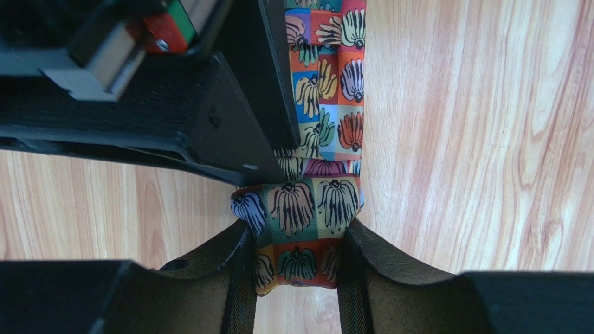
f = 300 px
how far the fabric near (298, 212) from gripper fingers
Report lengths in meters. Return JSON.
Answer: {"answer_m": 0.038}
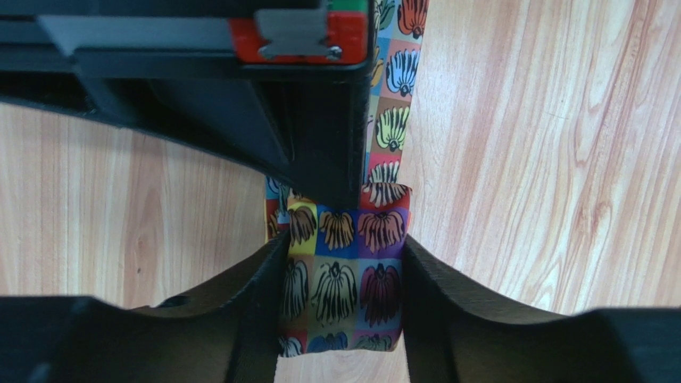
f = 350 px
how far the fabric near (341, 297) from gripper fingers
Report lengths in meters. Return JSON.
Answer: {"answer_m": 0.036}
